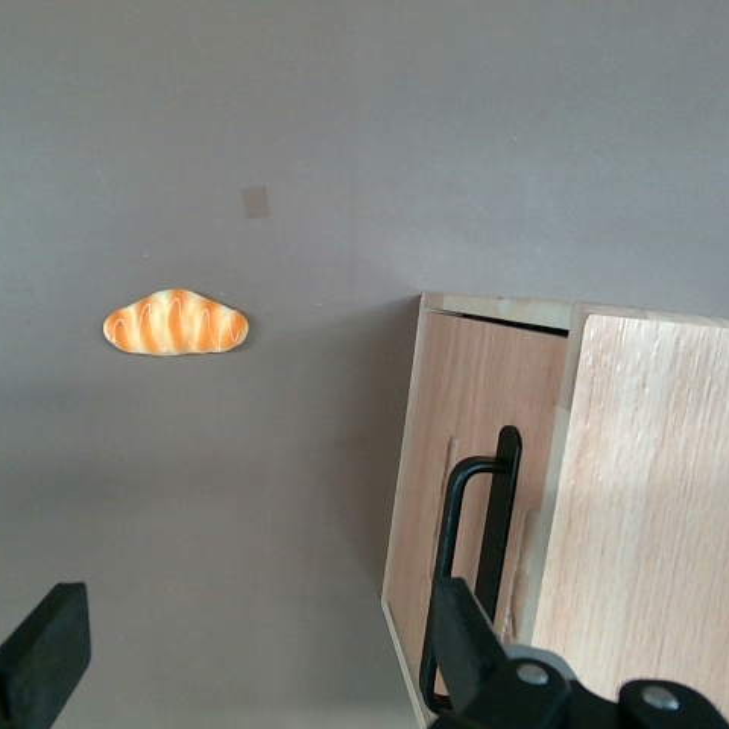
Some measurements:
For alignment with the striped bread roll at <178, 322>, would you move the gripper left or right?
left
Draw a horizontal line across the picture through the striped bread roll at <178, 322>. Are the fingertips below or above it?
below
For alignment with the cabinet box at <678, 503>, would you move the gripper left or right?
right
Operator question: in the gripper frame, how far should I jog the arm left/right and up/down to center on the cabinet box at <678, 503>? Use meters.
right by 0.196 / down by 0.031
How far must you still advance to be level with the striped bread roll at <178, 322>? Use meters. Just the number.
0.402
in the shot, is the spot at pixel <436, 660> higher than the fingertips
no
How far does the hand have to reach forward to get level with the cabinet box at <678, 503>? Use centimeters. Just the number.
11.7
